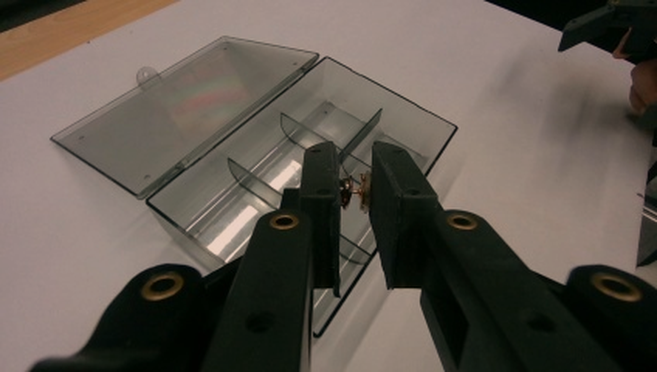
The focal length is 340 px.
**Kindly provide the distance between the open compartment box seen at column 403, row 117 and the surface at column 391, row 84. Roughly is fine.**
8 cm.

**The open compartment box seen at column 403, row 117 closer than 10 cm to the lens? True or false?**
False.

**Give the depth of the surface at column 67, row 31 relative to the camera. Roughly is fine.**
35 cm.

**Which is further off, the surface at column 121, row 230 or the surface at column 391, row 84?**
The surface at column 391, row 84.

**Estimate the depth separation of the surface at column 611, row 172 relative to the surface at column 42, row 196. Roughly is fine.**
7 cm.

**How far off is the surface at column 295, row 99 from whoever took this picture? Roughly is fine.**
28 cm.

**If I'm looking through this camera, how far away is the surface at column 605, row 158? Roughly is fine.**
32 cm.

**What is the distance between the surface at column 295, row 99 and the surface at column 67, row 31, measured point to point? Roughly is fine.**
27 cm.

